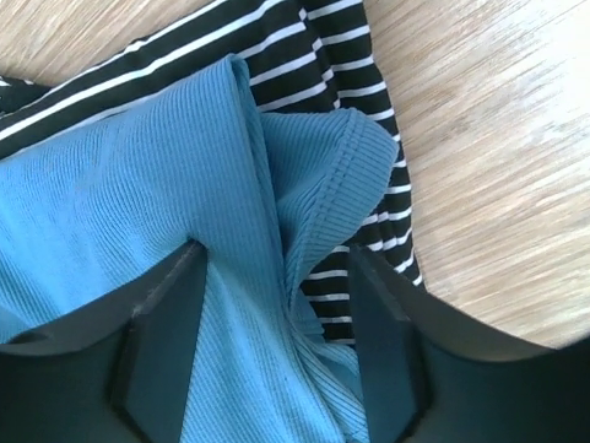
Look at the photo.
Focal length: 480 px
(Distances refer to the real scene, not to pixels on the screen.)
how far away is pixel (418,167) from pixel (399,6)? 5.6 cm
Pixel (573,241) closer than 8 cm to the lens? No
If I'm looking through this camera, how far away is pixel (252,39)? 14.6 cm
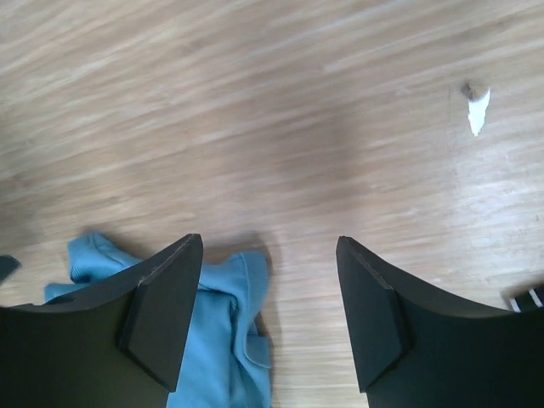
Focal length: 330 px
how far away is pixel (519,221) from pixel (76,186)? 27.3 cm
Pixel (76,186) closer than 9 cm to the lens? No
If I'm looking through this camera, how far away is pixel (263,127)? 18.7 cm
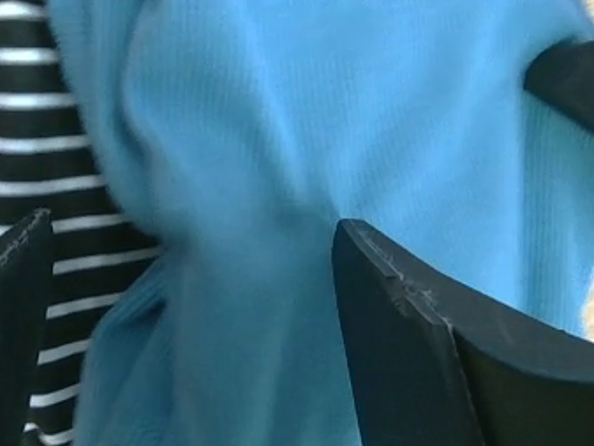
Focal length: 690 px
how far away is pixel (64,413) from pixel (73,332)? 1.8 cm
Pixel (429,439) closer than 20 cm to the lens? Yes
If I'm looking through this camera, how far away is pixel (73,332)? 15.2 cm
